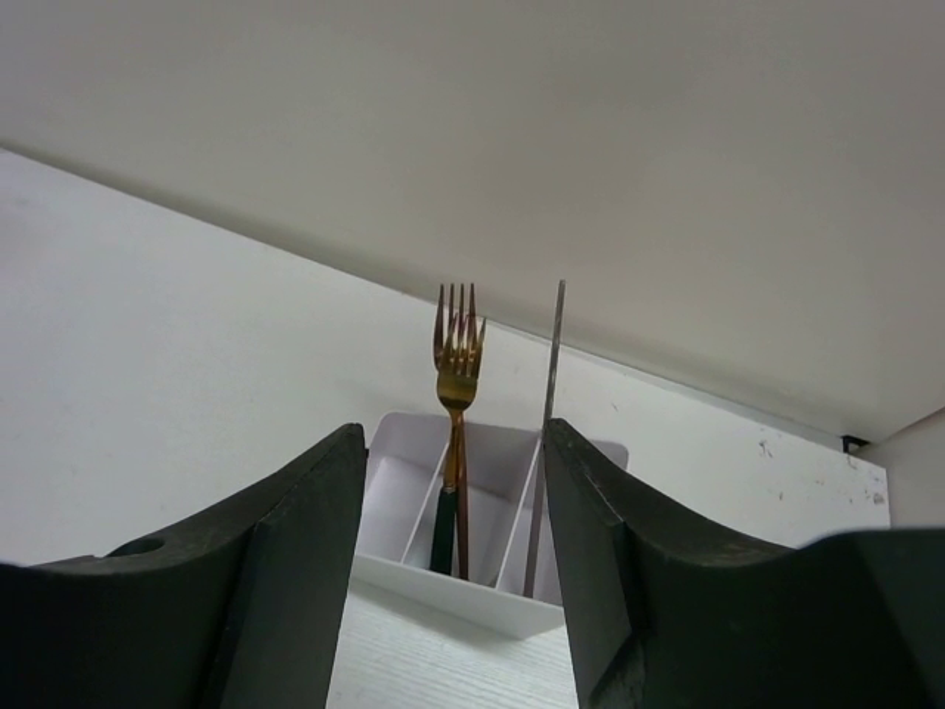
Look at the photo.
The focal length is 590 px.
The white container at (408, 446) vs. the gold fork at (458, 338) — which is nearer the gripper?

gold fork

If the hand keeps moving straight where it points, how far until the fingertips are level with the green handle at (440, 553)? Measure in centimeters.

6.2

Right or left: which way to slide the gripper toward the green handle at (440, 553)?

left

